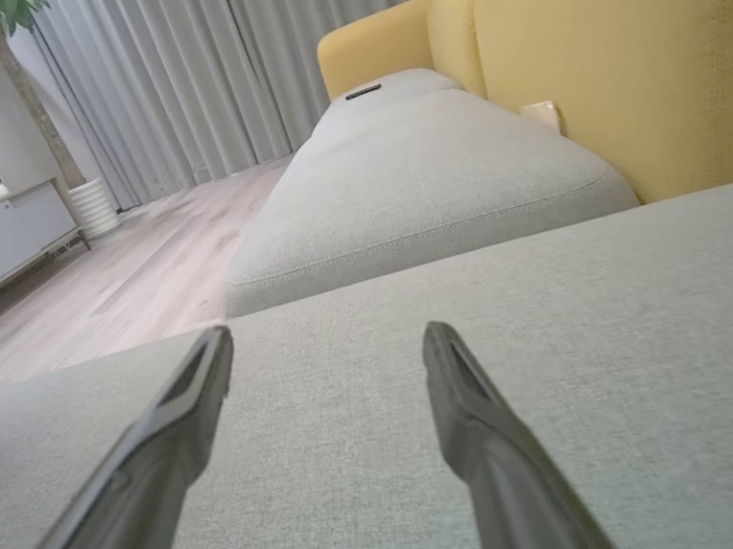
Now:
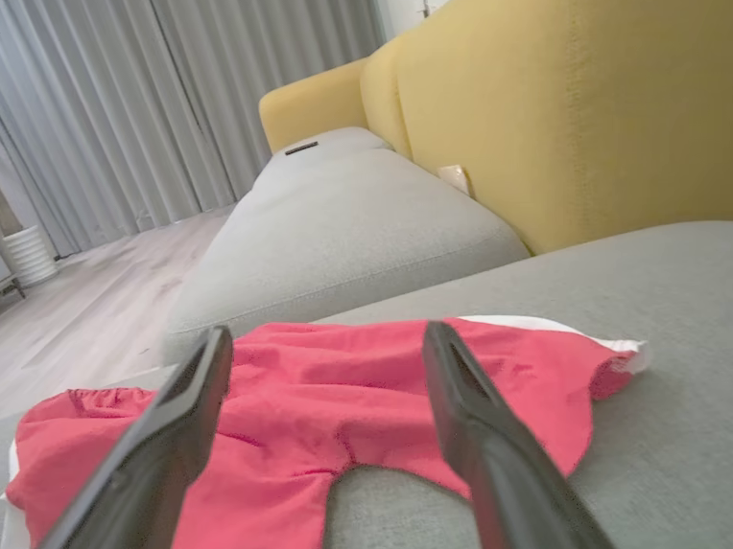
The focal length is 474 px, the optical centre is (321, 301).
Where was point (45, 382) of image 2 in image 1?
[111, 331]
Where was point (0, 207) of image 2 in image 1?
[64, 160]
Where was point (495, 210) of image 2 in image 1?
[596, 150]
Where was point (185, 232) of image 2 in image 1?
[242, 184]
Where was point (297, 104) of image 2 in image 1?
[358, 45]
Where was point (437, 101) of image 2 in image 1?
[525, 28]
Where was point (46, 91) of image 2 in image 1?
[104, 41]
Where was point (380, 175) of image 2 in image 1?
[455, 116]
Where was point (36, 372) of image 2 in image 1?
[102, 321]
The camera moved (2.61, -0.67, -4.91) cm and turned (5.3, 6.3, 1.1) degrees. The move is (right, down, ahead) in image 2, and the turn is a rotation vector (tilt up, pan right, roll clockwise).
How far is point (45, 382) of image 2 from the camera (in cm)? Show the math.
Same point in image 1: (111, 331)
Lens distortion: small
With the camera's turn undone = (111, 331) rotated by (-5.3, -6.3, -1.1) degrees = (43, 383)
Shift in x = 43 - 45 = -2 px, too small to triangulate
Estimated depth ≈ 158.2 cm
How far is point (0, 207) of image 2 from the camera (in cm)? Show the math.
Same point in image 1: (64, 160)
Lens distortion: small
With the camera's turn undone = (64, 160) rotated by (-5.3, -6.3, -1.1) degrees = (-3, 204)
Shift in x = -3 - 0 = -3 px, too small to triangulate
Estimated depth ≈ 317.6 cm
